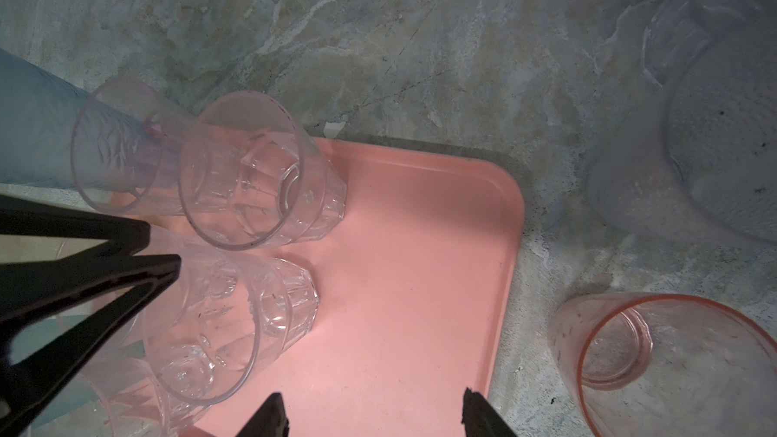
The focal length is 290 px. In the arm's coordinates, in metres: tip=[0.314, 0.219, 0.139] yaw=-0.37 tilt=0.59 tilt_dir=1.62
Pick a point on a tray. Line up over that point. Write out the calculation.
Tray: at (411, 268)
Spot straight below the gripper: (415, 327)
Error right in the picture ≈ -0.003 m
Error up in the picture ≈ 0.042 m
Picture right, in the arm's axes = (cos(yaw), sin(yaw)) = (cos(-0.37), sin(-0.37)) = (0.932, -0.362)
Picture up, in the arm's axes = (-sin(yaw), cos(yaw)) = (0.362, 0.932)
Move = error right × picture right + error up × picture up = -0.003 × (0.932, -0.362) + 0.042 × (0.362, 0.932) = (0.012, 0.040) m
Target = tip + move = (0.314, 0.219) + (0.012, 0.040) = (0.326, 0.259) m
Distance to move = √(0.012² + 0.040²) = 0.042 m
Lined up already (within 0.02 m)? 0.042 ≥ 0.02, so no
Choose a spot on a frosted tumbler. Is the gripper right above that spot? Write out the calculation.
Frosted tumbler: at (665, 362)
Spot straight below the gripper: (415, 327)
Error right in the picture ≈ 0.153 m
Error up in the picture ≈ -0.010 m
Picture right, in the arm's axes = (cos(yaw), sin(yaw)) = (cos(-0.37), sin(-0.37)) = (0.932, -0.362)
Picture up, in the arm's axes = (-sin(yaw), cos(yaw)) = (0.362, 0.932)
Move = error right × picture right + error up × picture up = 0.153 × (0.932, -0.362) + (-0.010) × (0.362, 0.932) = (0.139, -0.065) m
Target = tip + move = (0.314, 0.219) + (0.139, -0.065) = (0.453, 0.154) m
Distance to move = √(0.139² + (-0.065)²) = 0.153 m
Lined up (within 0.02 m)? 0.153 ≥ 0.02, so no
